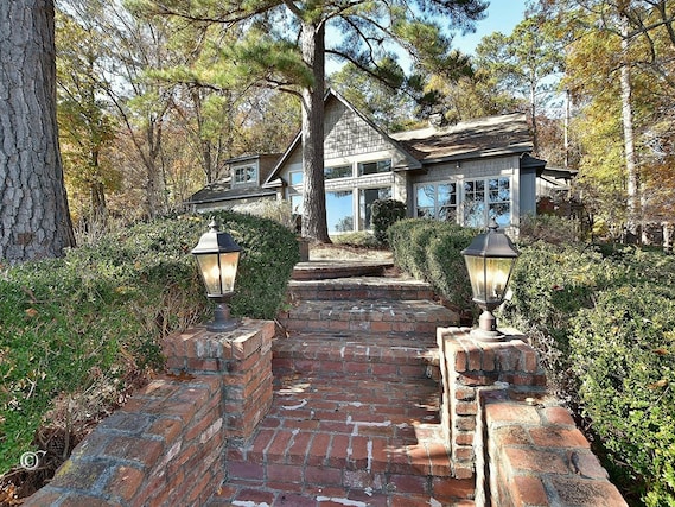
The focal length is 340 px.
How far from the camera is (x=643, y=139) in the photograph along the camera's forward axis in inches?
391

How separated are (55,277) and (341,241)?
10154mm

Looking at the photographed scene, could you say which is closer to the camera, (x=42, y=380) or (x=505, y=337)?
(x=42, y=380)

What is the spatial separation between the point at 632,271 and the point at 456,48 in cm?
779

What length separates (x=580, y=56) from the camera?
8.41m

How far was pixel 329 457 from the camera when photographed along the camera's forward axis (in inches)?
76.7

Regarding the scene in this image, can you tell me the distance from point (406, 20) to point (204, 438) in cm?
935

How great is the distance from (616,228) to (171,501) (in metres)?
14.7

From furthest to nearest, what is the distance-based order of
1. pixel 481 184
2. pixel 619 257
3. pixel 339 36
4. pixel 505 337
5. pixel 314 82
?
pixel 481 184
pixel 339 36
pixel 314 82
pixel 619 257
pixel 505 337

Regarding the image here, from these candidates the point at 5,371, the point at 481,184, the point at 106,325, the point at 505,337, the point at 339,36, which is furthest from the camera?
the point at 481,184

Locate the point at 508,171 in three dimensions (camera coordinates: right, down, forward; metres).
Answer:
(5.51, -2.64, 10.96)

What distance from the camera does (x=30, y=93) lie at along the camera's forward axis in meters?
2.93

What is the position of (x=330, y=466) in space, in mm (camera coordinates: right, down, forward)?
(-40, 1210, 1941)

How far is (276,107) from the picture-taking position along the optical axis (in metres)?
19.5

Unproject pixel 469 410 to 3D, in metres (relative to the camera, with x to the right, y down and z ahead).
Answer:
(0.73, 0.86, 1.87)

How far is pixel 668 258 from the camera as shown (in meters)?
3.11

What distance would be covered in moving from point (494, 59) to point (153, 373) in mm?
23923

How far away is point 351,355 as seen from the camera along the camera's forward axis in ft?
9.74

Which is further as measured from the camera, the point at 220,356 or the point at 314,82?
the point at 314,82

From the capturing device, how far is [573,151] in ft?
64.3

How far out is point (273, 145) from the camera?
21.9m

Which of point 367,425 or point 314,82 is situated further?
point 314,82

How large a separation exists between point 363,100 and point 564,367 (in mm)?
16445
